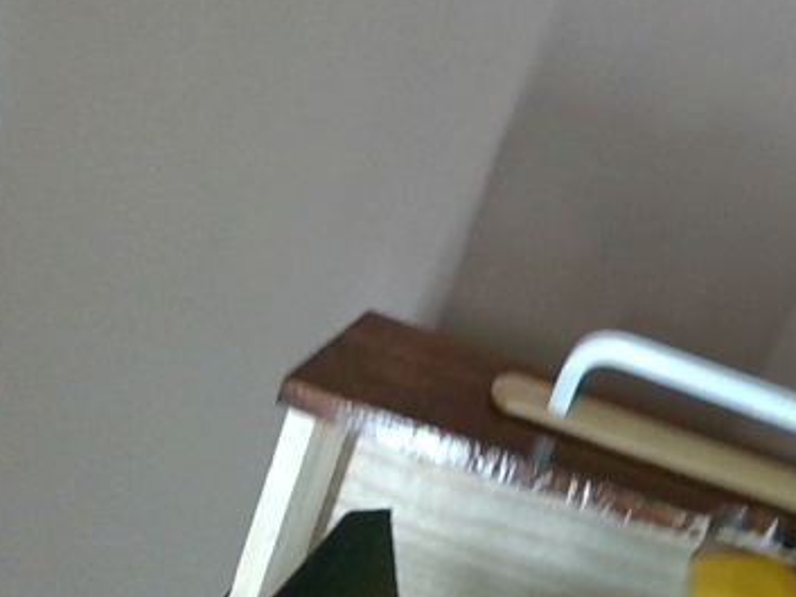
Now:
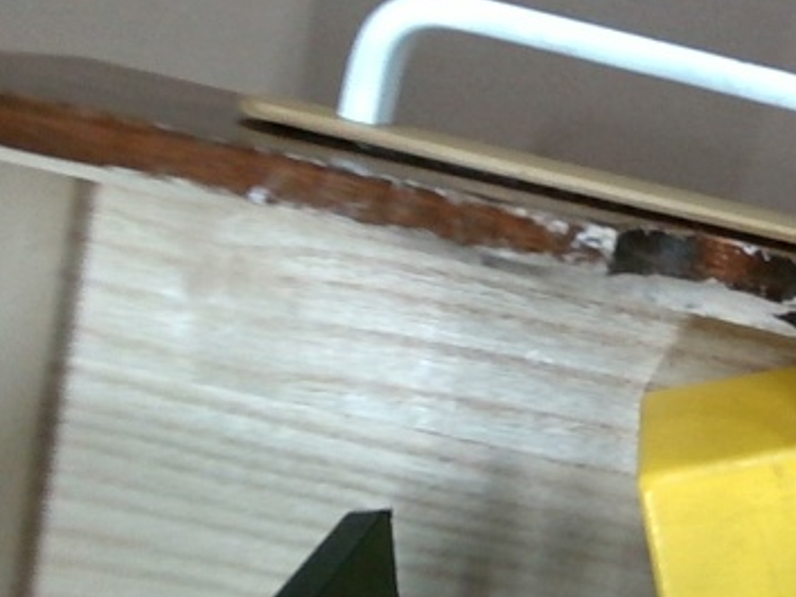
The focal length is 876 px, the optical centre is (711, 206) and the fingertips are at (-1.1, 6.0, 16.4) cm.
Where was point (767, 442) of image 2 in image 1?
out of view
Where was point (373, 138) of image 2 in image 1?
[565, 427]
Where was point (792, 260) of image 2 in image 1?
out of view
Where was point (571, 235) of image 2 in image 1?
[686, 524]
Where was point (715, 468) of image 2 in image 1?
out of view
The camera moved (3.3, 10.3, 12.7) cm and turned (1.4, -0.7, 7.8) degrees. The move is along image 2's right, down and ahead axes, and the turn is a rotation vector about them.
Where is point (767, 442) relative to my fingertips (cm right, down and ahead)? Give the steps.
Same point in image 1: out of view, so can't triangulate
Depth by eye ~ 17.6 cm
Right of the camera = (x - centre x) * depth / focal length = (767 - 711) * 17.6 / 876 = 1.1 cm
Down from the camera = (y - centre y) * depth / focal length = (442 - 206) * 17.6 / 876 = 4.7 cm
Offset = (right, down, depth) - fingertips = (1.1, 4.7, 17.6) - (-1.1, 6.0, 16.4) = (2.2, -1.3, 1.2) cm
Between the fingers? maybe
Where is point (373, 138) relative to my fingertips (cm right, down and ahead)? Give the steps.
Same point in image 1: (565, 427)
Lens distortion: small
Without the rotation = (565, 427) rotated by (-1.4, 0.7, -7.8) degrees = (608, 467)
Parallax in y = 467 - 138 = 329 px
Pixels from centre = 467 - 206 = 261 px
Depth = (focal length * move down - pixels from centre * move ahead) / parallax = (876 * 10.3 - 261 * 12.7) / 329 = (9022.8 - 3314.7) / 329 = 5708.1 / 329 = 17.3 cm
Right of the camera = (x - centre x) * depth / focal length = (373 - 711) * 17.3 / 876 = -6.7 cm
Down from the camera = (y - centre y) * depth / focal length = (138 - 206) * 17.3 / 876 = -1.3 cm
Offset = (right, down, depth) - fingertips = (-6.7, -1.3, 17.3) - (-1.1, 6.0, 16.4) = (-5.6, -7.3, 0.9) cm
Between the fingers? no
